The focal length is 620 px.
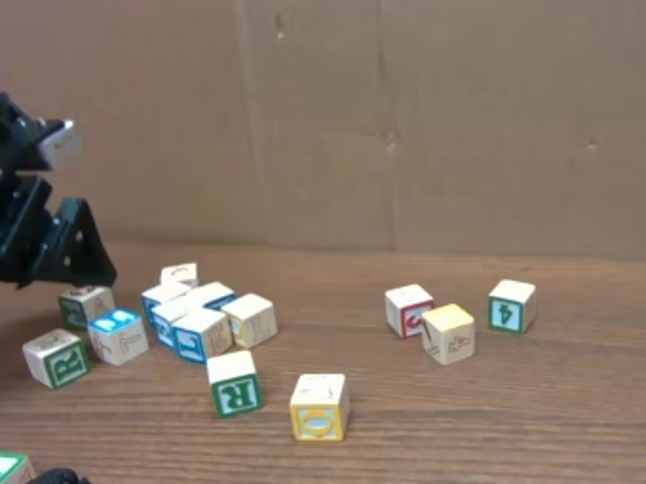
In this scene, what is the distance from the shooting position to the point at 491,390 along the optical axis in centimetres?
40.5

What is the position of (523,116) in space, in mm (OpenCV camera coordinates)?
(185, -115, 552)

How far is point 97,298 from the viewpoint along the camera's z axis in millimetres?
519

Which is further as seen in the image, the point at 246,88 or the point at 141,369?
the point at 246,88

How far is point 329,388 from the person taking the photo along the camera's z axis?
0.383 metres

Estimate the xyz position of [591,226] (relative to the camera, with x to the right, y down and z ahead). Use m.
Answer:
(0.260, -0.015, 0.566)

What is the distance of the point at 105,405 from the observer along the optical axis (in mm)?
452

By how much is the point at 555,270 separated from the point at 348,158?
232 millimetres

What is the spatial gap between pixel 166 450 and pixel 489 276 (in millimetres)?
324

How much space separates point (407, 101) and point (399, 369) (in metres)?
0.268

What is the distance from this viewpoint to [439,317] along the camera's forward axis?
443mm

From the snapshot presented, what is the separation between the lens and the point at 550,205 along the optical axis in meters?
0.574

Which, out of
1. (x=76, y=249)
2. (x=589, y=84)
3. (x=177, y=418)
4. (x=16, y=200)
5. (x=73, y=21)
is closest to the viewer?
(x=177, y=418)

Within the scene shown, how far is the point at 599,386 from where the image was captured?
15.46 inches

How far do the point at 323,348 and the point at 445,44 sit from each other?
11.46 inches

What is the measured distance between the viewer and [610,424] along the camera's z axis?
1.165 ft

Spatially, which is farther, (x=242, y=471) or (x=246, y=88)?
(x=246, y=88)

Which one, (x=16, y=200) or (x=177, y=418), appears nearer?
(x=177, y=418)

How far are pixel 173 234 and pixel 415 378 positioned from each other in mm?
405

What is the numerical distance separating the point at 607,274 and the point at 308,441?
328mm

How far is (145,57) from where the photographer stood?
66.9 centimetres

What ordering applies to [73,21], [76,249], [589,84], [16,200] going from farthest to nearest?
[73,21] > [589,84] > [76,249] > [16,200]

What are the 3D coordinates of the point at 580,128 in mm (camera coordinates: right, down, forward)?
(234, -104, 538)
